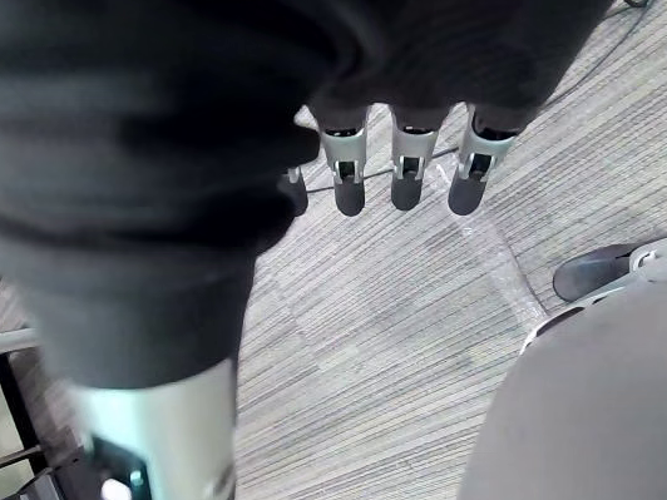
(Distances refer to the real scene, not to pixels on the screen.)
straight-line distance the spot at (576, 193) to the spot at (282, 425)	681 mm.
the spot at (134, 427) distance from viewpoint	66 mm.
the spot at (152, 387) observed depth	64 mm.
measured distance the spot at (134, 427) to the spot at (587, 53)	630 mm.
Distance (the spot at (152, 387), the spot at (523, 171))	574 mm.
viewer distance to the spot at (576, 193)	503 mm.
